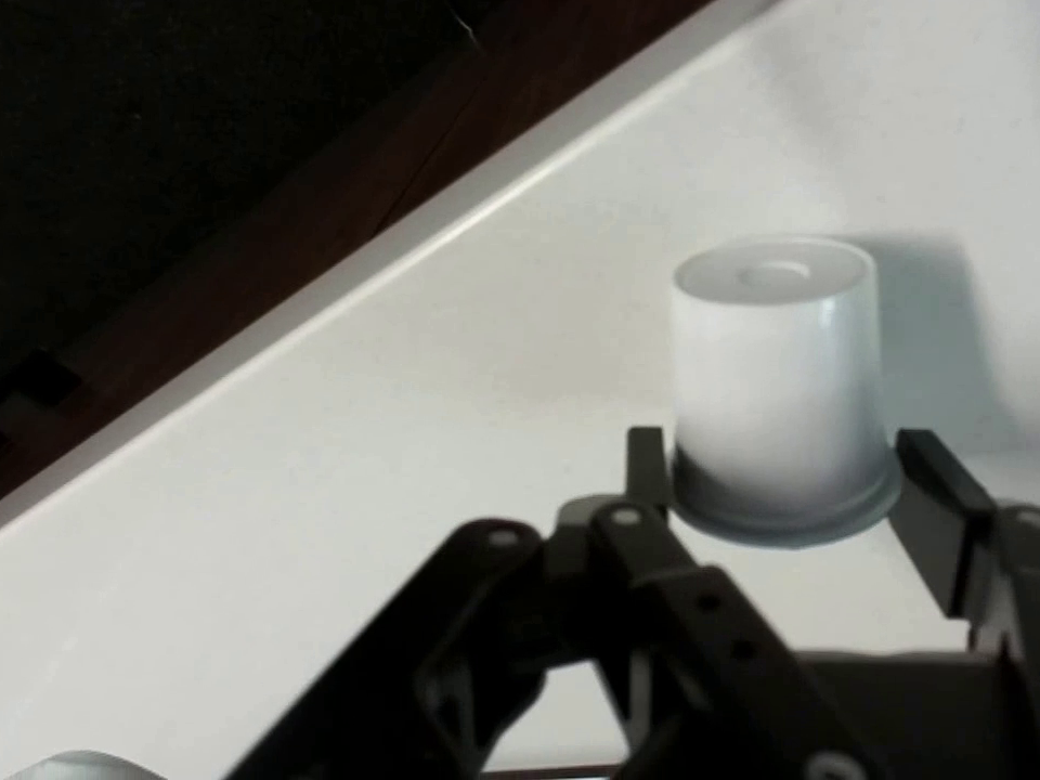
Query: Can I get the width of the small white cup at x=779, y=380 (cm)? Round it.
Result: Roughly 4 centimeters
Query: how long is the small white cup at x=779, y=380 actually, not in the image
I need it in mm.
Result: Roughly 61 millimeters
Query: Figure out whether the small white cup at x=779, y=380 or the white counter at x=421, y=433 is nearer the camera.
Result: The small white cup
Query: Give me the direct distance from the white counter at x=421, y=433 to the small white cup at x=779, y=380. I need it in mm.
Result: Roughly 102 millimeters
